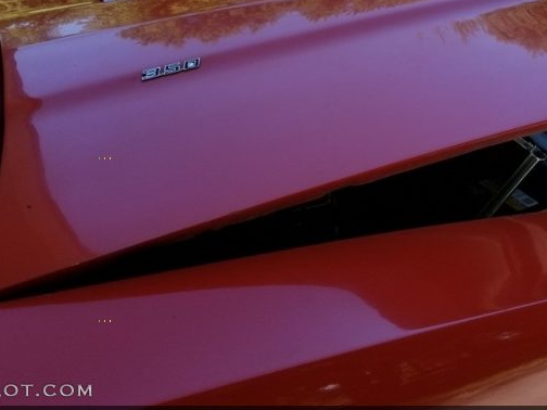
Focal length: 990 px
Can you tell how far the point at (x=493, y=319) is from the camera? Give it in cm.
Somewhere near 152.5 centimetres.
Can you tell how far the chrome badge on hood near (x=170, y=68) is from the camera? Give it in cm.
Somewhere near 171.5 centimetres.
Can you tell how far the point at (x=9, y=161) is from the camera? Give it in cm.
Somewhere near 153.9 centimetres.
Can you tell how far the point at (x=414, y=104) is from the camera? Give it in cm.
Somewhere near 168.2 centimetres.
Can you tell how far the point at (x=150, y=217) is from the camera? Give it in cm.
Somewhere near 147.9 centimetres.
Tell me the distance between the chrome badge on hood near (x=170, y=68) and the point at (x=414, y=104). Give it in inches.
Just about 16.7 inches.
